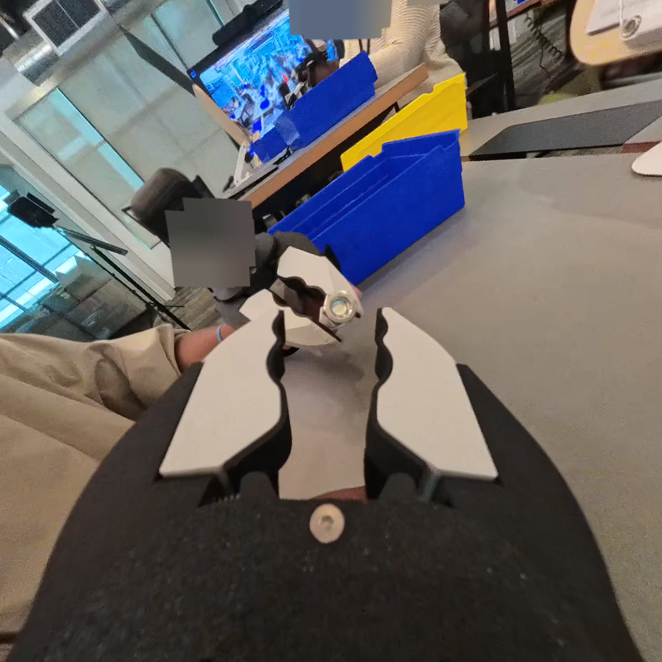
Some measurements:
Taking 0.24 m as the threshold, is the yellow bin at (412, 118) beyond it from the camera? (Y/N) Y
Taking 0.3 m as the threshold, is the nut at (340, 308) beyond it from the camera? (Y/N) N
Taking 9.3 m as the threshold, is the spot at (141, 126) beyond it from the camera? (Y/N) N
